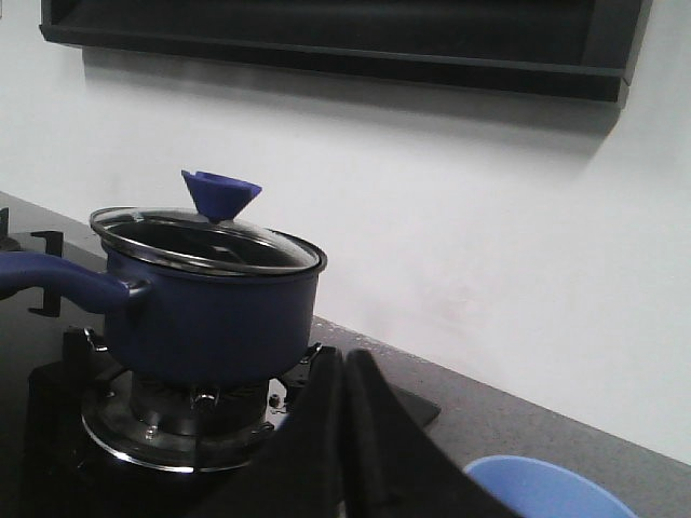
The z-distance from the camera to pixel <545, 427> is 19.8 inches.
Pixel <266, 305> sits 14.0 inches from the camera.
In camera coordinates, pixel <545, 144> has a depth of 20.2 inches.
Pixel <659, 446> has a depth from the camera of 19.5 inches.
Pixel <262, 49> sits 24.2 inches from the camera.
From the lens, pixel <686, 354> is about 18.6 inches away.
A string stretched from pixel <545, 427> to pixel <545, 144> would measure 10.6 inches.
The depth at pixel <533, 446> is 18.6 inches.
